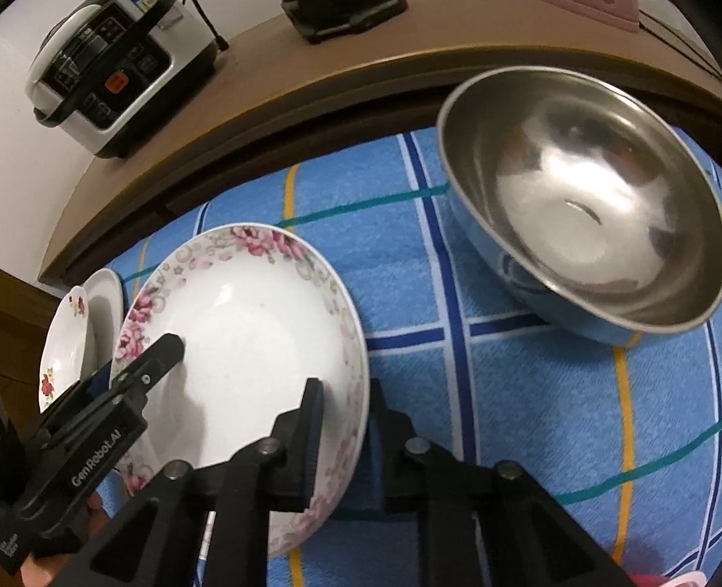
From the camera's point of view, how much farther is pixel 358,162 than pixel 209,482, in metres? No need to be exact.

Estimated 0.12 m.

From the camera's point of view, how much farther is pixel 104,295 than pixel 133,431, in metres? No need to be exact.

Estimated 0.14 m.

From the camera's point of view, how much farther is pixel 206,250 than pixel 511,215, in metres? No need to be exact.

Estimated 0.04 m.

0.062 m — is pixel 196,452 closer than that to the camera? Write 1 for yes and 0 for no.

0

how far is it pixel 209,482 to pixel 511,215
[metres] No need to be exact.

Looks like 0.14 m.

